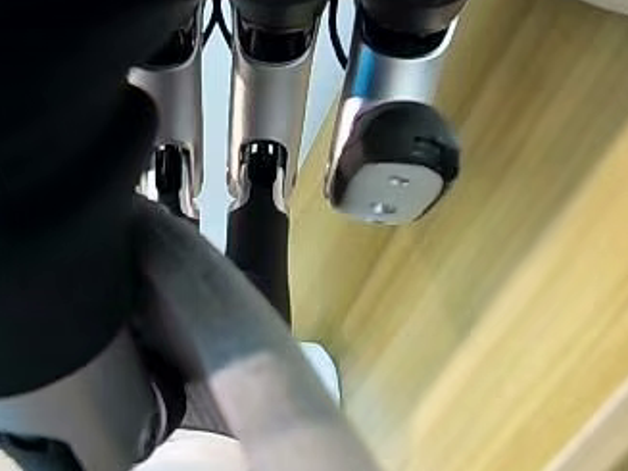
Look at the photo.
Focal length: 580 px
[INFO] excess range of the point at (388, 170) relative to the point at (14, 348) (cm): 5.9
[INFO] the point at (550, 283) z-depth (cm): 21.7
[INFO] the point at (356, 162) distance from viewpoint (cm): 12.1
[INFO] viewer distance to the point at (95, 231) (cm): 6.0
[INFO] camera depth of the point at (265, 123) (cm): 14.2
